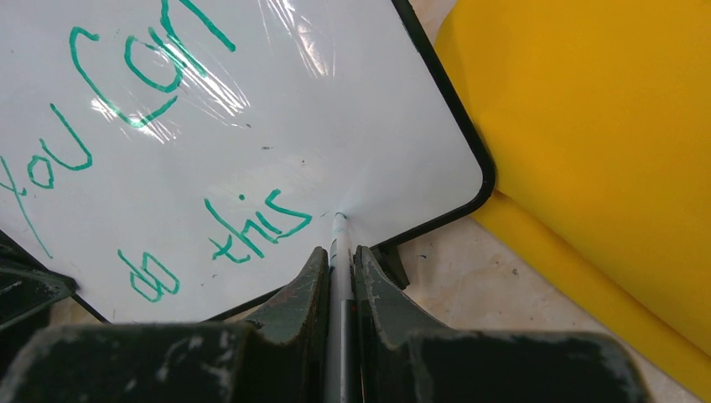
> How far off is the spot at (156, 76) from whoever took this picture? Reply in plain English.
Maybe 17.4 centimetres.
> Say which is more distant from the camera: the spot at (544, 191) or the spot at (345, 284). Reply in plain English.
Farther: the spot at (544, 191)
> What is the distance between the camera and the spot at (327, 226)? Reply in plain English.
It's about 20.1 centimetres away.
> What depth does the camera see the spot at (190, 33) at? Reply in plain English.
Estimated at 16.1 centimetres.
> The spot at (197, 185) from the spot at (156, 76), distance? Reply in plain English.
My estimate is 5.9 centimetres.
